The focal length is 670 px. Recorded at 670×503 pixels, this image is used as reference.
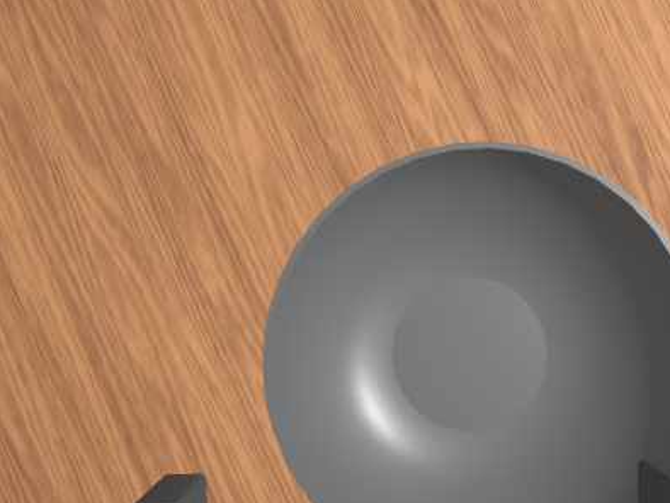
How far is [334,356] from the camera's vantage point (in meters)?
0.329

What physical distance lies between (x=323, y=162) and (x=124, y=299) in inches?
4.98

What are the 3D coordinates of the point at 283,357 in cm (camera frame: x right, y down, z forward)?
(-2.4, 4.9, 30.5)

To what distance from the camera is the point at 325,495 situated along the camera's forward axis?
0.292m

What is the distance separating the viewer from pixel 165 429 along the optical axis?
0.348 metres

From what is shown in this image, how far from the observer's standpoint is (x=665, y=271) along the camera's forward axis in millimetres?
290

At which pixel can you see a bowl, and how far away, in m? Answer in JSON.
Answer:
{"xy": [483, 362], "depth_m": 0.335}

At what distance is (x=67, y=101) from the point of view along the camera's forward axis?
1.201 feet

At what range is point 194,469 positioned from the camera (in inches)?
13.60

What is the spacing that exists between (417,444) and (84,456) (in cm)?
17.3

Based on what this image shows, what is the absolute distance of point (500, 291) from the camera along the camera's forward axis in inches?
13.28

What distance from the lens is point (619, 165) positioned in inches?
13.47

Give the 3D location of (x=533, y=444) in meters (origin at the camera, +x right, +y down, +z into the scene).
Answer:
(0.100, 0.098, 0.327)
